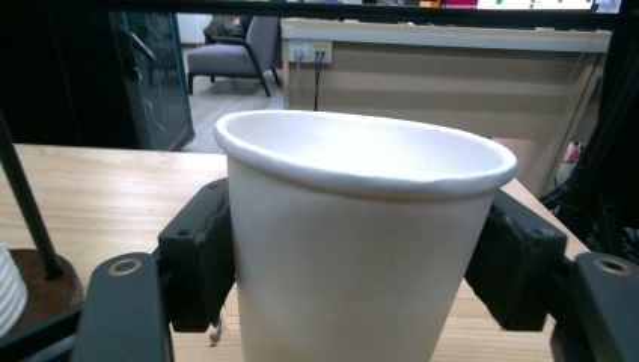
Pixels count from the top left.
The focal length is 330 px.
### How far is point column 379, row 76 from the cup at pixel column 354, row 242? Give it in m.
1.357 meters

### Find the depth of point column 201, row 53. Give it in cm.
292.9 centimeters

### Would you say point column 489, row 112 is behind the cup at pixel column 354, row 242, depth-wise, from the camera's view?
yes

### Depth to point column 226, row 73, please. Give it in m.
3.054 meters

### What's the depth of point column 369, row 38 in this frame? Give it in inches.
48.9 inches

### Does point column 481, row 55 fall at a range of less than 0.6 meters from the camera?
no

